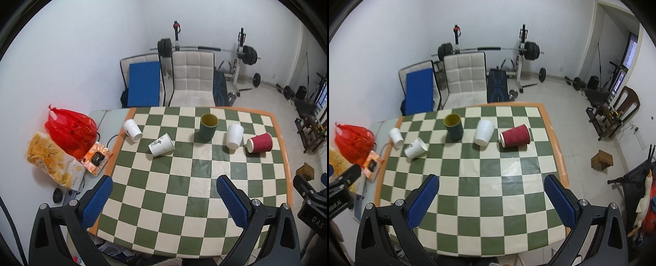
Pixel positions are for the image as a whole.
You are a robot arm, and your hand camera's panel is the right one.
How far does the red ribbed cup at <515, 135> lie from the point of view of this shot? -> 472 millimetres
How far does the dark green cup at <454, 126> lie from the point of view of this shot? -> 460 millimetres
How far does the plain white cup at <483, 132> lie from the point of view of this shot? -> 487 millimetres
How far does the checkered table at <492, 194> lie from the point of view of this shot? -> 414 millimetres
Along its longest axis, how long is the red ribbed cup at <515, 135>? -> 117 millimetres
Width of the red ribbed cup at <515, 135> please. -> 75 millimetres
What is the direct line distance between the checkered table at <492, 194> and the plain white cup at <483, 132>? -> 235 millimetres
